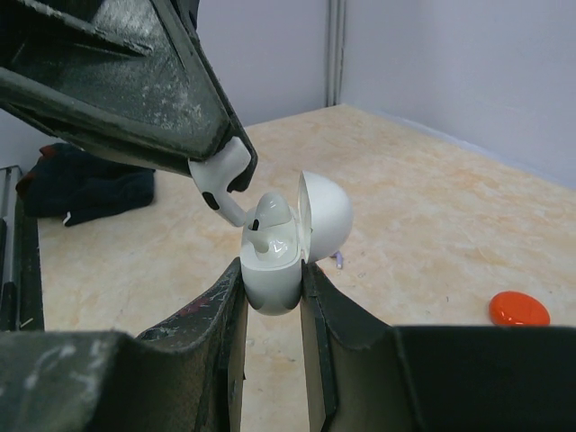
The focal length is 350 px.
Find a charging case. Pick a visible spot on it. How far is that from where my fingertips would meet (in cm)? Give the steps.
Where the fingertips would meet: at (279, 266), depth ≈ 14.9 cm
Charging case: at (309, 234), depth ≈ 11.1 cm
Forward = object depth − fingertip depth = 11.1 − 14.9 = -3.8 cm
Right of the fingertips ≈ 1.0 cm
Down from the fingertips ≈ -1.5 cm
Straight-line distance = √(forward² + right² + down²) = √((-3.8)² + 1.0² + (-1.5)²) = 4.2 cm
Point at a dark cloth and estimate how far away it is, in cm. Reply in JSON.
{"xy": [73, 184], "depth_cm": 50.6}
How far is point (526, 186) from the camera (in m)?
0.543
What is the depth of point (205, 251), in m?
0.437
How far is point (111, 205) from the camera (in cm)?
50.9
